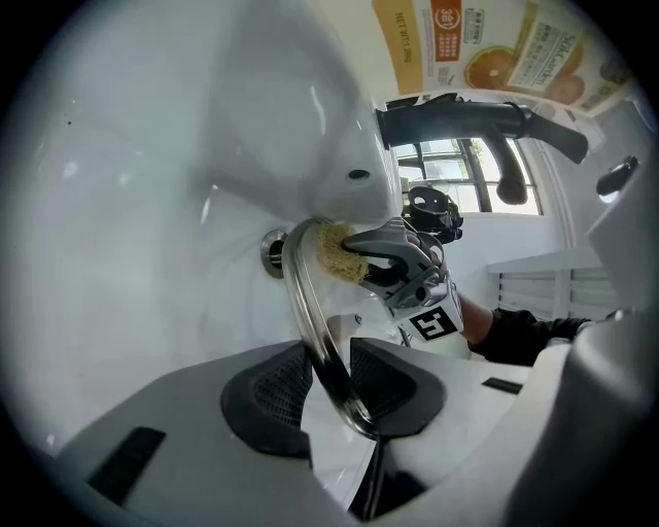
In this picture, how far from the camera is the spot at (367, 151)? Depth: 4.4 in.
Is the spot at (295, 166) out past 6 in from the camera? No
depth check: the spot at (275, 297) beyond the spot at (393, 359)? Yes
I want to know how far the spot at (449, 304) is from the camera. Roughly 6.1 in.
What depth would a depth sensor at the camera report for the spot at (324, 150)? Depth: 4.2 in.
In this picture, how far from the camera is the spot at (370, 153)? Somewhere near 4.5 in.
